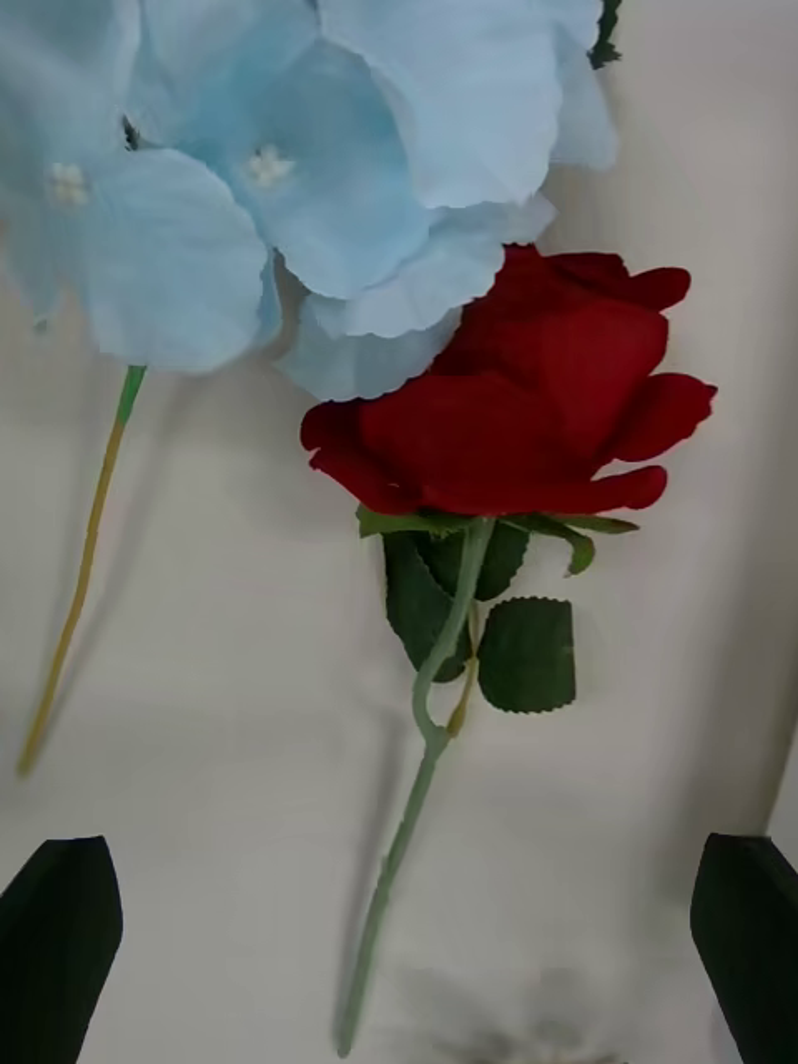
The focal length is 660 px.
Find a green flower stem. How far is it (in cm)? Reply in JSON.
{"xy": [477, 537], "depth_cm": 17.1}
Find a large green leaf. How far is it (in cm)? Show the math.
Location: (522, 655)
Edges: (527, 599), (527, 712)
Apparent span = 712 - 599 = 113 px
Physical span ≈ 3.1 cm
Distance = focal length × physical span / apparent span = 660 × 3.1 / 113 = 18.1 cm
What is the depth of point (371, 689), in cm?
21.5
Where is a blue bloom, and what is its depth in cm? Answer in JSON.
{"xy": [167, 260], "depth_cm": 9.3}
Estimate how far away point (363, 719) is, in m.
0.219
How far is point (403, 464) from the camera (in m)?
0.143
